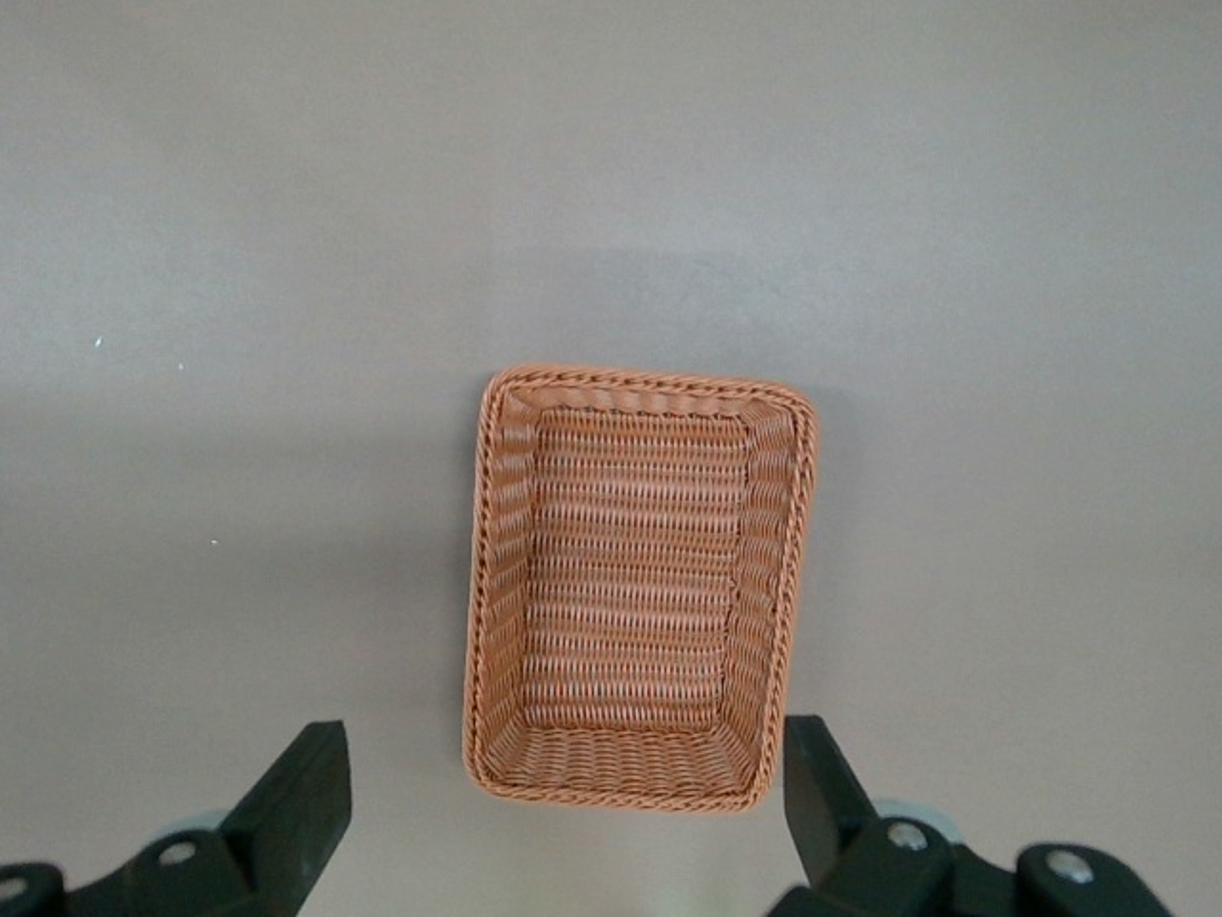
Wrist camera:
Q1. Looking at the picture, what's the actual width of the basket? I need it in millimeters.
A1. 243 millimeters

Q2. distance from camera to the basket? I need it in millimeters.
A2. 598 millimeters

